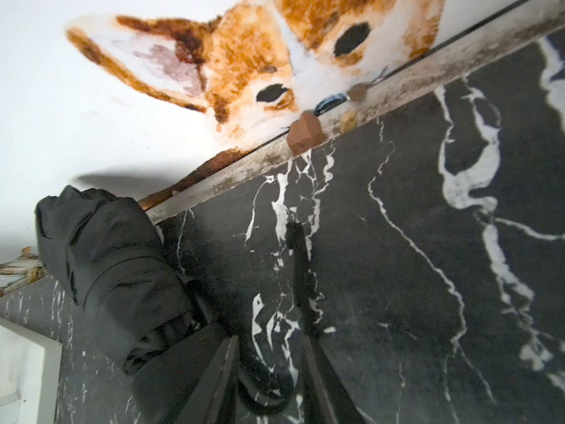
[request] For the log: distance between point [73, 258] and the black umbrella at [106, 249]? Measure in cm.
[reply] It's about 2.3 centimeters.
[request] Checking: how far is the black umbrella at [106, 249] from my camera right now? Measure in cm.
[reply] I'd estimate 14.2 centimeters.
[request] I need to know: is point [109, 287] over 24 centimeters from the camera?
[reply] No.
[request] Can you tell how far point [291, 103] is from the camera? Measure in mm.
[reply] About 149 millimeters from the camera.
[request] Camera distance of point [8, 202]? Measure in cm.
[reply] Somewhere near 19.3 centimeters.
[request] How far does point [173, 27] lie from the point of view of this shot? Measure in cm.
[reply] 9.9 centimeters from the camera.
